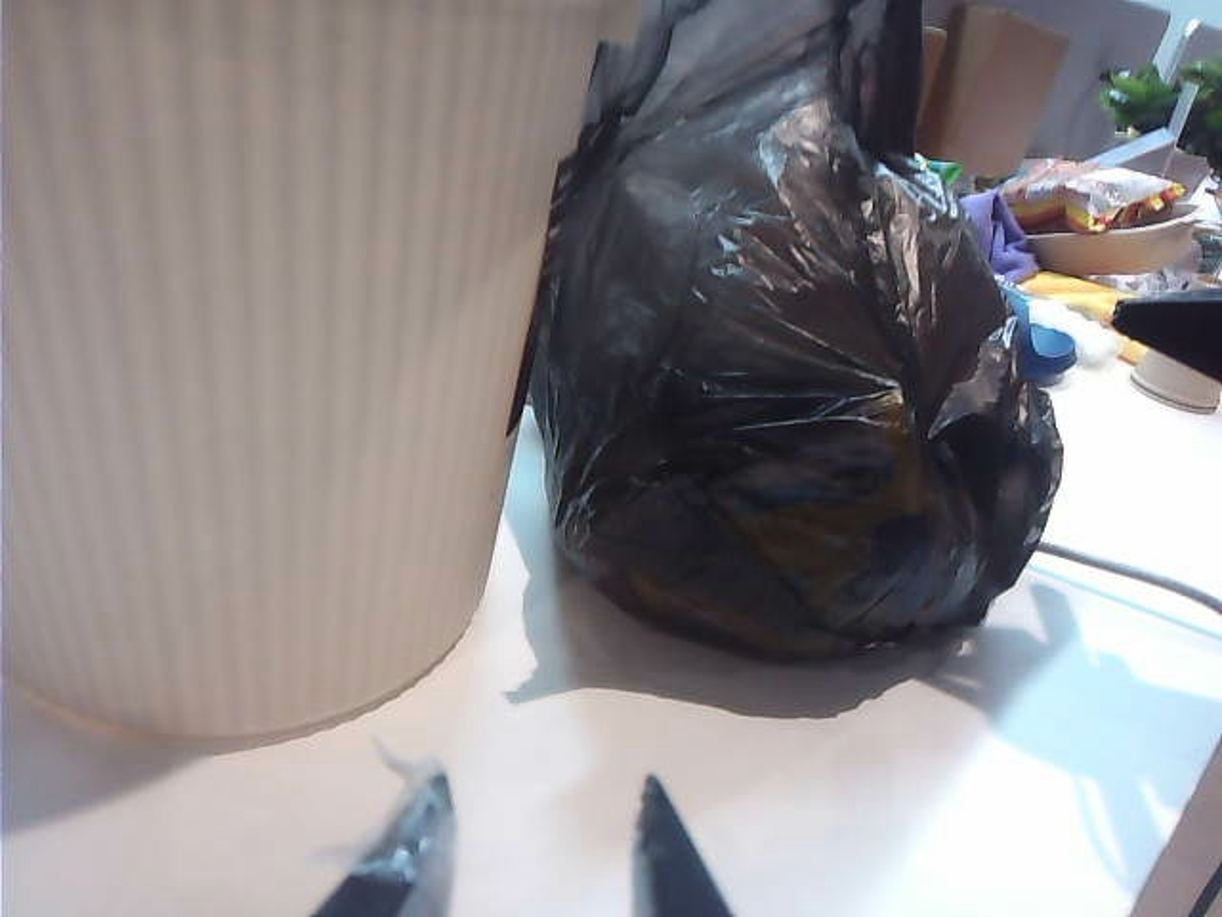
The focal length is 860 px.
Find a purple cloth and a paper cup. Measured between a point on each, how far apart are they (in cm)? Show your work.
Purple cloth: pixel (999, 234), depth: about 93.3 cm
Paper cup: pixel (277, 201), depth: about 19.6 cm
Gap in the image plane: about 51.2 cm
Depth gap = 93.3 - 19.6 = 73.7 cm
Straight-line distance = sqrt(gap in the image plane^2 + depth gap^2) = sqrt(51.2^2 + 73.7^2) = 89.7 cm
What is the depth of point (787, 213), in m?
0.339
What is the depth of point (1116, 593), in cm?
47.4
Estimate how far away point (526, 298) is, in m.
0.275
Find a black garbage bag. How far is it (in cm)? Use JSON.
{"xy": [804, 453], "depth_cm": 31.0}
